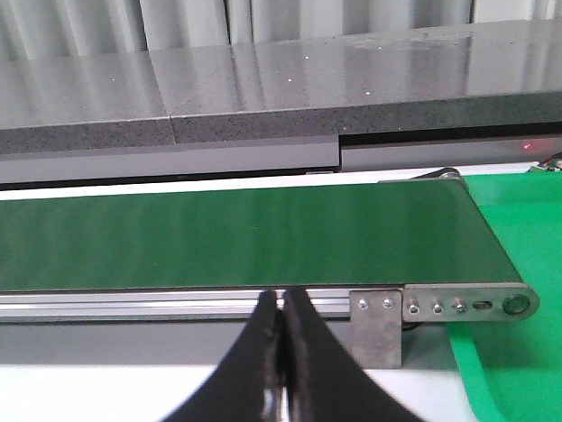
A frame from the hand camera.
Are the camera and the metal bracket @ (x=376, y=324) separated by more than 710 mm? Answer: no
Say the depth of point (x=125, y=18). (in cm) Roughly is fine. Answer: 113 cm
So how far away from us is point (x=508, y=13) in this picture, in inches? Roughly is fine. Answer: 41 in
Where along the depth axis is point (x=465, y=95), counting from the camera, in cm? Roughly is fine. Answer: 55 cm
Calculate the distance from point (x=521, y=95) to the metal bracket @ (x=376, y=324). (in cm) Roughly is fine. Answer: 39 cm
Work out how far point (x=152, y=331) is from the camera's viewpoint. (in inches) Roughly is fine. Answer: 15 in
